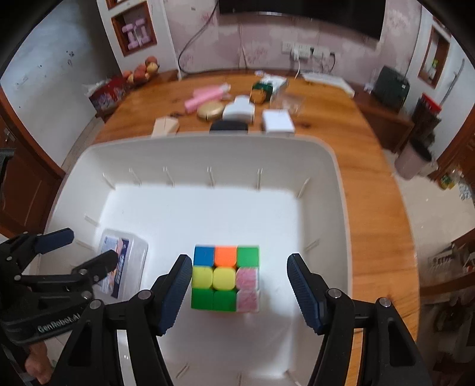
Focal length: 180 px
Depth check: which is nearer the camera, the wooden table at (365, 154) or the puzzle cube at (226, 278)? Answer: the puzzle cube
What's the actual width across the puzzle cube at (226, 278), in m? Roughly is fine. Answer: about 0.02m
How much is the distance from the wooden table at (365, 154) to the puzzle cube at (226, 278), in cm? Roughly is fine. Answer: about 31cm
